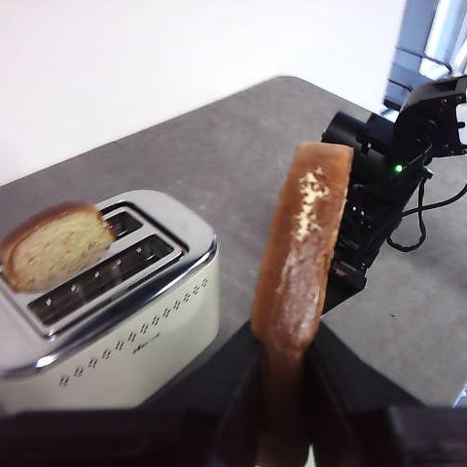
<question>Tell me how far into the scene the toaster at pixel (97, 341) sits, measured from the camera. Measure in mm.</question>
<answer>Roughly 393 mm from the viewpoint.</answer>
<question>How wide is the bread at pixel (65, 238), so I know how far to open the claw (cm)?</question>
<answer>6.4 cm wide.</answer>
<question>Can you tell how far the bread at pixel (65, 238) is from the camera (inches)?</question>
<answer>Roughly 17.3 in from the viewpoint.</answer>
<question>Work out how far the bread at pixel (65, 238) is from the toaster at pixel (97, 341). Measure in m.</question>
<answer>roughly 0.114 m</answer>
